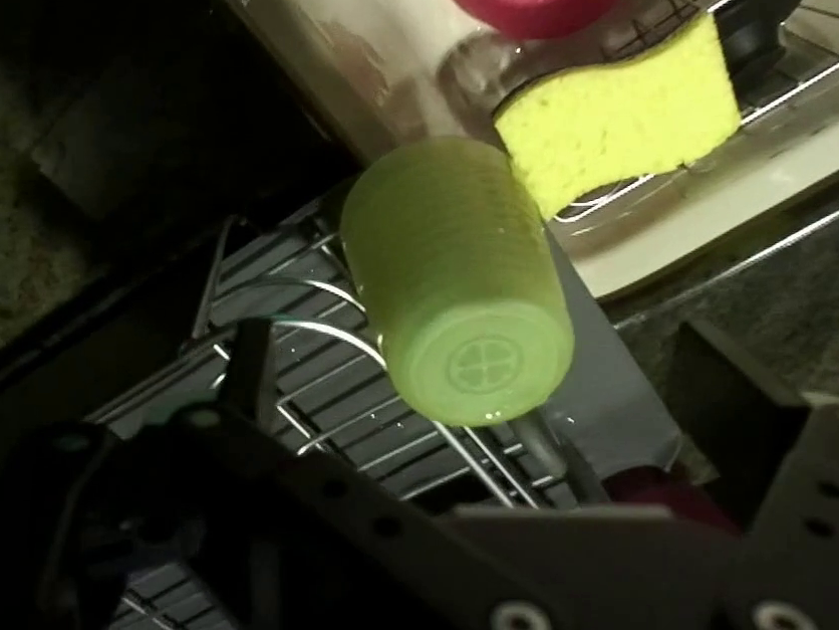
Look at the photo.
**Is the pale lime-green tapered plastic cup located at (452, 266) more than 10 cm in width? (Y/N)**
N.

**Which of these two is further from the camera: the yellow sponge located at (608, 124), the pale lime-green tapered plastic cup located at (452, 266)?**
The yellow sponge.

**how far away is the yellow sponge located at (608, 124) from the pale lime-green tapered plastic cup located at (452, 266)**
0.219 m.

